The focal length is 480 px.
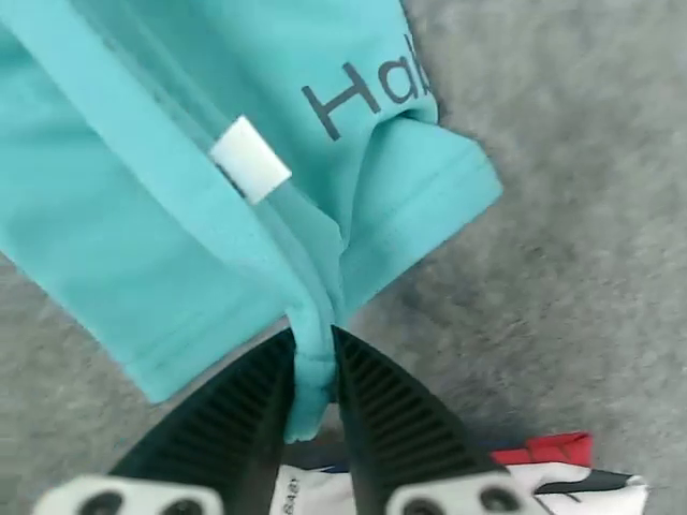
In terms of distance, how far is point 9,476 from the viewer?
186 mm

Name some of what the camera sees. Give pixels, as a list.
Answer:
- white tag (248, 158)

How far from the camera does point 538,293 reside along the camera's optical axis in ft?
0.71

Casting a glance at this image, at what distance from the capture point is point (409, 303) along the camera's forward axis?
202mm

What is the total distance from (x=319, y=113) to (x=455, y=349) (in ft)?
0.39

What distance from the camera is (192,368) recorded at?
169 millimetres

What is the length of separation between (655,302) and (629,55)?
0.12m

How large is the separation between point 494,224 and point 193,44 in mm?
129

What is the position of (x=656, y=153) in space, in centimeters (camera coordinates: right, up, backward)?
(12.9, 4.4, -20.7)

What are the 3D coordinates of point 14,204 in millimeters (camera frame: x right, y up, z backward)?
(-100, 16, -143)

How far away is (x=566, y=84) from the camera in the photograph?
0.614 feet

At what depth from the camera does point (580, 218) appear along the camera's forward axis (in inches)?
8.22

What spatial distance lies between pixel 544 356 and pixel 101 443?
19.5 cm

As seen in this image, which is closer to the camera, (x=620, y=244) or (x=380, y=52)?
(x=380, y=52)

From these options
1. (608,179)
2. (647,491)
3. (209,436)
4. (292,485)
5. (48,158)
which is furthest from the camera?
(647,491)

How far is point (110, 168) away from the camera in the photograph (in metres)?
0.15

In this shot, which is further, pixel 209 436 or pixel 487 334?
pixel 487 334

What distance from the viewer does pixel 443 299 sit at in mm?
206
